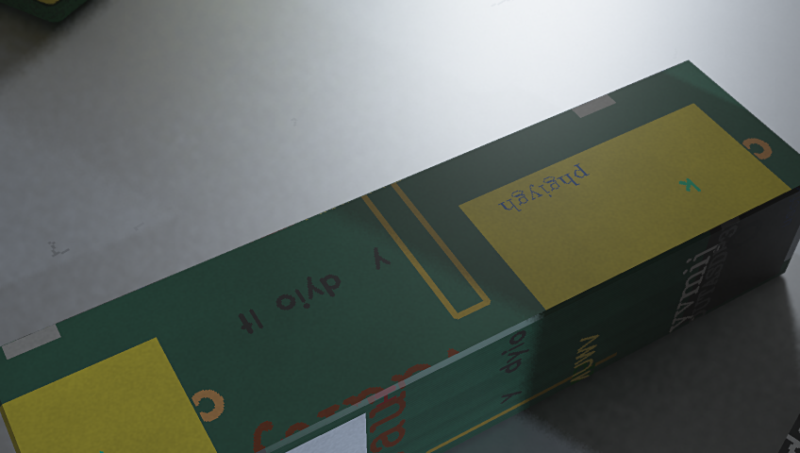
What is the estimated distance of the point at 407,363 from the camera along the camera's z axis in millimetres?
198

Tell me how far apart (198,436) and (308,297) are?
3.6cm

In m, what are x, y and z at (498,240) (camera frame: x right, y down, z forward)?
(0.020, 0.003, 0.219)

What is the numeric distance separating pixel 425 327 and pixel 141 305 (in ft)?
0.183

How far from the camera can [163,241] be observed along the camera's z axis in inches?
10.39

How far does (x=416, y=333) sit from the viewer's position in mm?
203

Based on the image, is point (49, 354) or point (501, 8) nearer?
point (49, 354)

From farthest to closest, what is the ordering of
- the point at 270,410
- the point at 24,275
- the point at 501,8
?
the point at 501,8
the point at 24,275
the point at 270,410

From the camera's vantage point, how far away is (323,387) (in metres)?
0.195

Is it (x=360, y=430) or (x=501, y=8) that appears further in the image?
(x=501, y=8)

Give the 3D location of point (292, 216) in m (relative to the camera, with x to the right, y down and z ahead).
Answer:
(-0.027, -0.003, 0.270)

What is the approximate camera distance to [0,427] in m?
0.229

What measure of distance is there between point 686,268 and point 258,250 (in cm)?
9.1

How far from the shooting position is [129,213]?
0.886 ft

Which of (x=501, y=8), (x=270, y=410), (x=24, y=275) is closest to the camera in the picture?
(x=270, y=410)

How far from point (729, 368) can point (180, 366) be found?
0.123m

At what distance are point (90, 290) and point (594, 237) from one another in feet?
0.395

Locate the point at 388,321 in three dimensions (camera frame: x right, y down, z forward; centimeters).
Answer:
(-0.2, 1.8, 20.5)

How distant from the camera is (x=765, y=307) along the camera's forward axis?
0.826ft

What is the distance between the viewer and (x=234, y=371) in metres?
0.197

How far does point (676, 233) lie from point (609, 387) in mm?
40

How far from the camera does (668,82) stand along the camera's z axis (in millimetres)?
252
